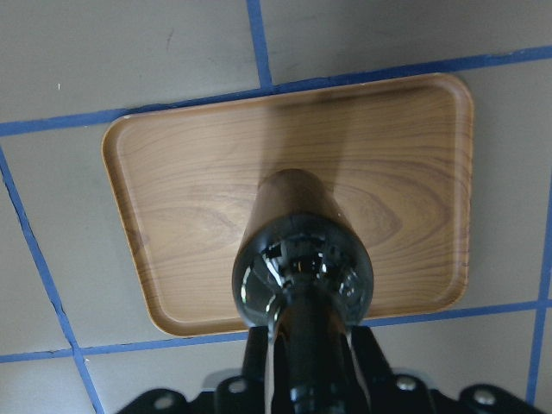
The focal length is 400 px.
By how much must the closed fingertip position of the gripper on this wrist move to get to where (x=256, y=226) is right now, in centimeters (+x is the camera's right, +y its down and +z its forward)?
(-2.4, -4.8, 6.1)

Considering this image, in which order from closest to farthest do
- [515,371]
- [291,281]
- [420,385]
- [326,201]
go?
[420,385], [291,281], [326,201], [515,371]

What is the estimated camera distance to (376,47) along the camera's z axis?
0.314 m

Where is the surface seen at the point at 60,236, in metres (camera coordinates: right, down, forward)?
(-0.205, 0.027, 0.376)

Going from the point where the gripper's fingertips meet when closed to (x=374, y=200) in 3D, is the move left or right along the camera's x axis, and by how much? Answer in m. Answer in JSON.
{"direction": "right", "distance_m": 0.074}

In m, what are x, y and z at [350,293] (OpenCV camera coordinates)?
(0.034, 0.041, 0.191)

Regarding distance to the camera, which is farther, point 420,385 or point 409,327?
point 409,327

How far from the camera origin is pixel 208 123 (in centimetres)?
33.6

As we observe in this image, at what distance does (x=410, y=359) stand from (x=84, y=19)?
0.440 meters

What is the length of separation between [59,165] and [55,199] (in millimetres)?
34

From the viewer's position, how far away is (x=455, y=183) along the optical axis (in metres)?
0.352

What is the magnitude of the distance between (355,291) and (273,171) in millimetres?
178

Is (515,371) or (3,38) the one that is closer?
(3,38)

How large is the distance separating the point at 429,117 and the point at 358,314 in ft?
0.676

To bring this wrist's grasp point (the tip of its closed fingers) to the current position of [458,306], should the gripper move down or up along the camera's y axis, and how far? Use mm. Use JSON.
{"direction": "down", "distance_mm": 41}

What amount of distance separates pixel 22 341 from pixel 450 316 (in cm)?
44.6

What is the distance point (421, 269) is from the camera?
38.3 centimetres

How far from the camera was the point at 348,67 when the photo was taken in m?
0.320

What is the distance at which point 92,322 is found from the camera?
0.412 m

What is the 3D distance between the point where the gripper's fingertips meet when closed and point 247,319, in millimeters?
44

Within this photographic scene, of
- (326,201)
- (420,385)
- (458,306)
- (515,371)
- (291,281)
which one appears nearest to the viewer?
(420,385)

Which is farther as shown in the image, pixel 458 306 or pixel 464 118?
pixel 458 306

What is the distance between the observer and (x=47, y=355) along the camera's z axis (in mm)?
428

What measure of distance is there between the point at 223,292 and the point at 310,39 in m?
0.245

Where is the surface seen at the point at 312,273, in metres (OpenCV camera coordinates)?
(0.016, 0.030, 0.183)

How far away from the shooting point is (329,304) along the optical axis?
16.9 centimetres

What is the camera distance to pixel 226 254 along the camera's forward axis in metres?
0.380
